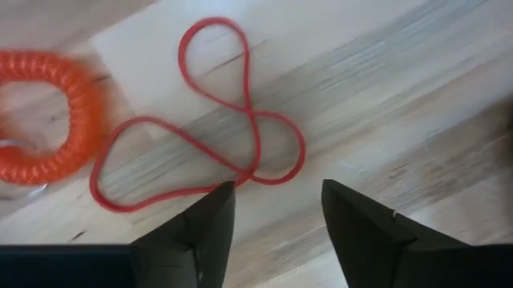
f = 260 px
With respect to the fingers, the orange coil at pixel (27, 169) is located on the left.
